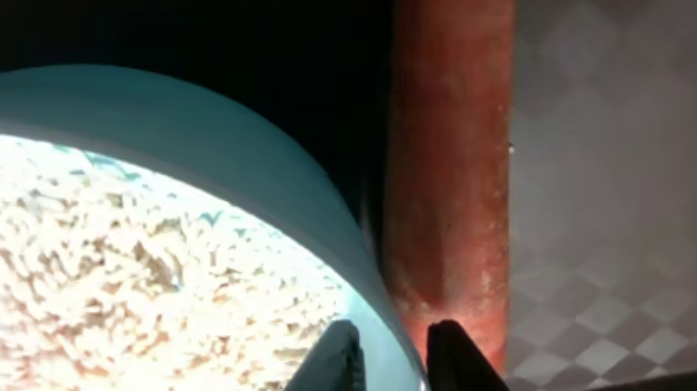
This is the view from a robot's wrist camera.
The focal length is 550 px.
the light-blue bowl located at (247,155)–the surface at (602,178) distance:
8.2 centimetres
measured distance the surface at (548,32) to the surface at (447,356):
6.3 centimetres
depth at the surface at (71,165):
10.7 centimetres
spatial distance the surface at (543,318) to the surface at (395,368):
5.7 centimetres
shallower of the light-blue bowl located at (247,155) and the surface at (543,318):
the light-blue bowl located at (247,155)
